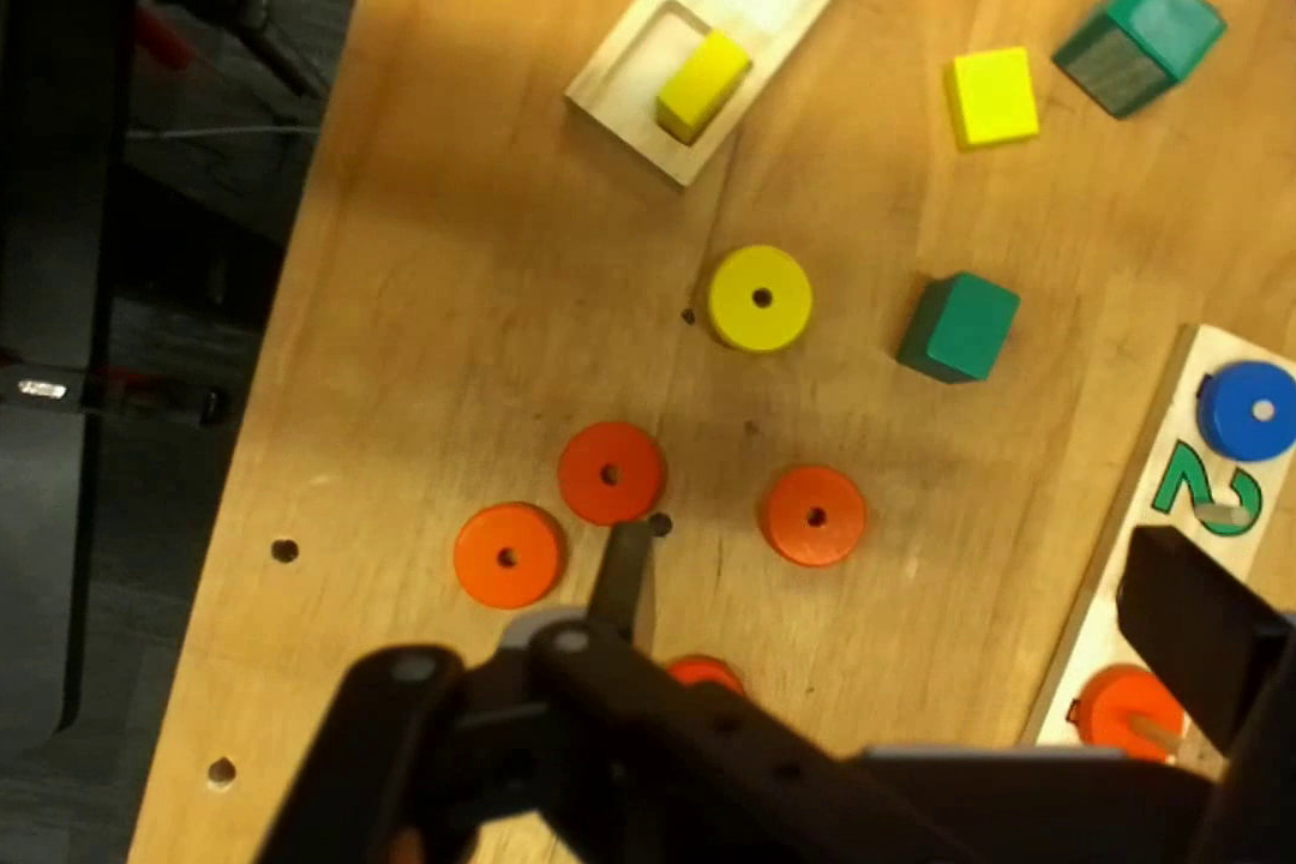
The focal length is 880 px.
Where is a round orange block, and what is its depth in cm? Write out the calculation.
Position in the image: (508, 553)
Edge pixels: (454, 556), (562, 556)
Span in the image = 562 − 454 = 108 px
Physical span ≈ 3.7 cm
Depth = focal length × physical span ÷ span in the image = 880 × 3.7 ÷ 108 = 30.1 cm
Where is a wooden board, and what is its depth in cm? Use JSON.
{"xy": [619, 85], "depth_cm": 30.8}
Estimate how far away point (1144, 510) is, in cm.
32.4
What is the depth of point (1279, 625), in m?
0.123
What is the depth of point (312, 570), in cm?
30.5
